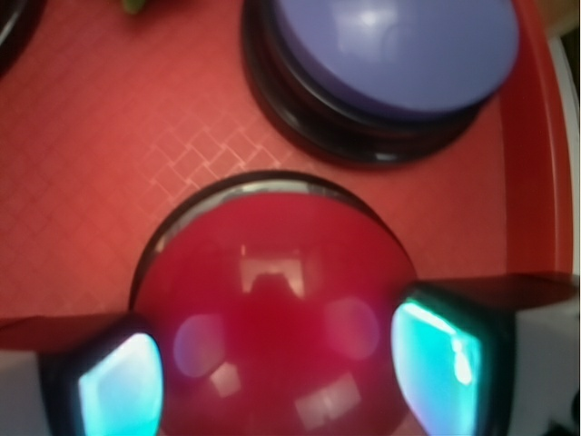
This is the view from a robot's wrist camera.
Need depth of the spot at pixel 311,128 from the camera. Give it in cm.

Somewhere near 9.3 centimetres.

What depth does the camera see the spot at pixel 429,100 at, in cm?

Maybe 7.5 centimetres.

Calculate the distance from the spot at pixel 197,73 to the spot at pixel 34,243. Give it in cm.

It's about 7.9 centimetres.

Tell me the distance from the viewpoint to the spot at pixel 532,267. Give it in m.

Estimated at 0.101 metres.

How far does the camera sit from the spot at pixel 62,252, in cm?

That's 9.4 centimetres.

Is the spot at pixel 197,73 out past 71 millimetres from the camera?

Yes

